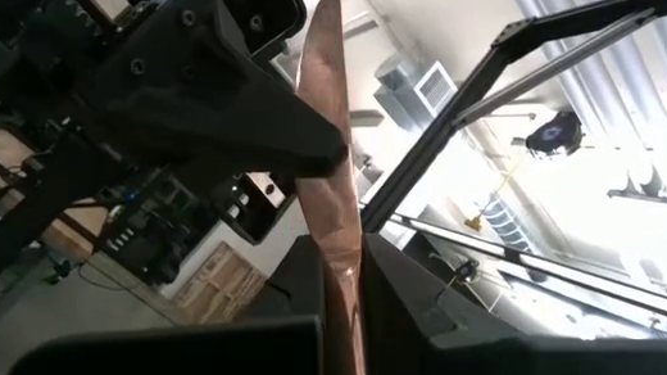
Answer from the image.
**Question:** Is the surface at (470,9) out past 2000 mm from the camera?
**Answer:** Yes.

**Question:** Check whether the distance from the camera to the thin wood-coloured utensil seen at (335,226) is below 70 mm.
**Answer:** No.

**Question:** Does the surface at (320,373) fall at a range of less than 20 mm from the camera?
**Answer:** No.

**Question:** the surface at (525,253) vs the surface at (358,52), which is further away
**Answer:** The surface at (358,52).

